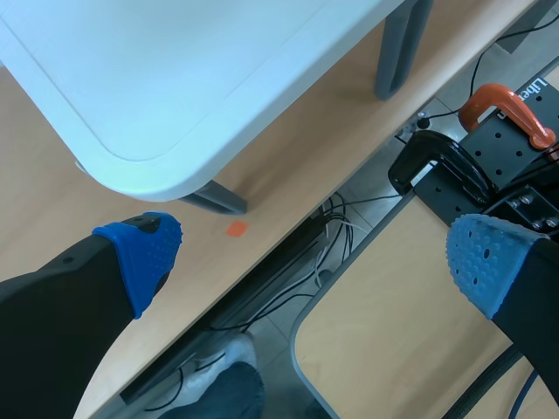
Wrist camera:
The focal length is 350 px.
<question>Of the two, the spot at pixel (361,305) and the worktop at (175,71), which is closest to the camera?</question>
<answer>worktop at (175,71)</answer>
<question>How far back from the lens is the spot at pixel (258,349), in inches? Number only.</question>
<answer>41.8</answer>
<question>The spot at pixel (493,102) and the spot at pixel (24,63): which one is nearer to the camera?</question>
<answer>spot at pixel (24,63)</answer>
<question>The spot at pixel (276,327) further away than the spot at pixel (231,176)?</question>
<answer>yes</answer>
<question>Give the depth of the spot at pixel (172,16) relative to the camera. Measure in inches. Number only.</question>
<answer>9.3</answer>
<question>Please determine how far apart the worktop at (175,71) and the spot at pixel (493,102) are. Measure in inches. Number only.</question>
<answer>13.8</answer>
